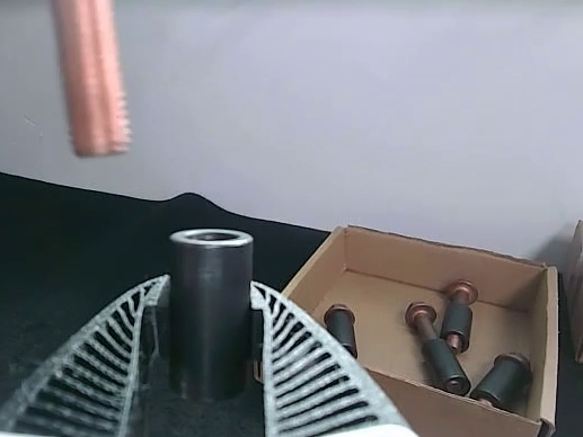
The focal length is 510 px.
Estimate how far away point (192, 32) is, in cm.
49.6
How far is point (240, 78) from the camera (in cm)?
48.7
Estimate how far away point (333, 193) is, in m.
0.481
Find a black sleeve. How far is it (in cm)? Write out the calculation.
Position in the image: (211, 324)
Endpoints: (169, 315), (261, 315)
Size in pixels = 261 - 169 = 92 px
Actual size ≈ 2.2 cm
Depth = focal length × actual size / size in pixels = 510 × 2.2 / 92 = 12.2 cm
